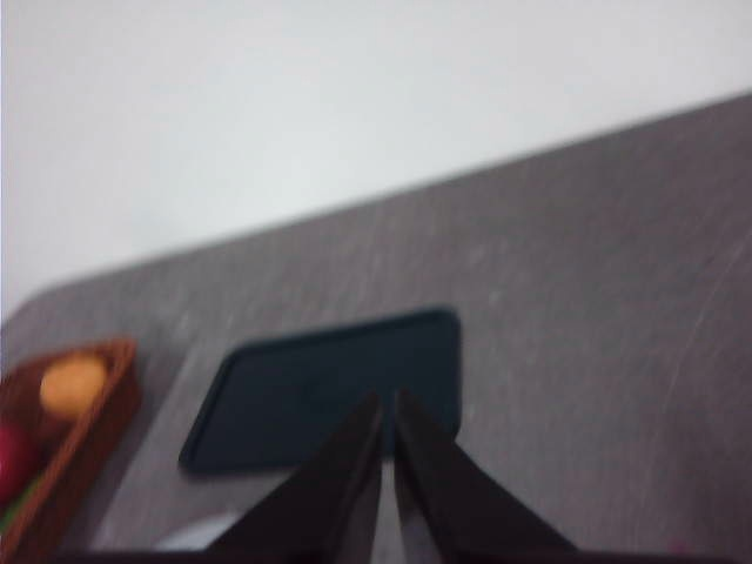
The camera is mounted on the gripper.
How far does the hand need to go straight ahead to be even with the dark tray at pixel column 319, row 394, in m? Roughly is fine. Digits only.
0.32
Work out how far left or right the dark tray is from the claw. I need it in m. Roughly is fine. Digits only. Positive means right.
-0.06
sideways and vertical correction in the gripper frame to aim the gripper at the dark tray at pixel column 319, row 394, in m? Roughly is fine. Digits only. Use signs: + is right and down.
-0.06, 0.21
